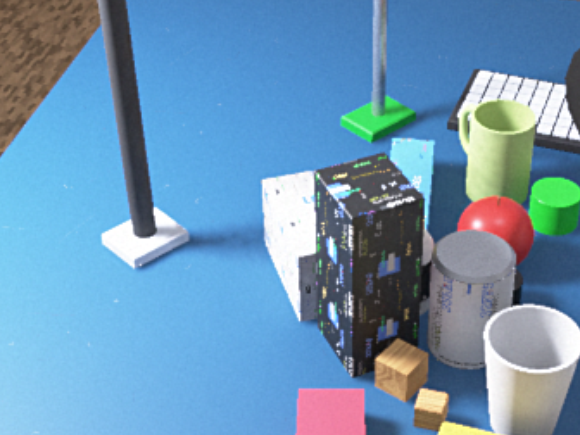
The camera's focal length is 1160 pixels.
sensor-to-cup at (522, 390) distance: 91 centimetres
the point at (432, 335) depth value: 104 centimetres
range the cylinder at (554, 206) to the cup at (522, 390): 31 centimetres
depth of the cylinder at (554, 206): 117 centimetres
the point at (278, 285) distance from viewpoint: 114 centimetres
